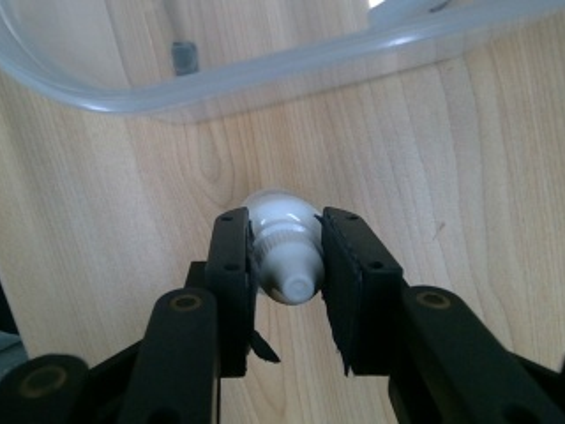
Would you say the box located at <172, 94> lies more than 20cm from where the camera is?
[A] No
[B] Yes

[A]

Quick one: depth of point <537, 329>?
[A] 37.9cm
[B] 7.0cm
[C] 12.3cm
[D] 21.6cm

[D]

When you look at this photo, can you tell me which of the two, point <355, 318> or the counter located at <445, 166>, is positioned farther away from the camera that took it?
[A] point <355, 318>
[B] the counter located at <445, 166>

[B]

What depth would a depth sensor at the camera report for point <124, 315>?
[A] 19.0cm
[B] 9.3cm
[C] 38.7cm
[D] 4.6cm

[A]

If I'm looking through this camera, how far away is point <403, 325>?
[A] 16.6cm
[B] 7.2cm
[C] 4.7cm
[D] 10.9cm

[B]

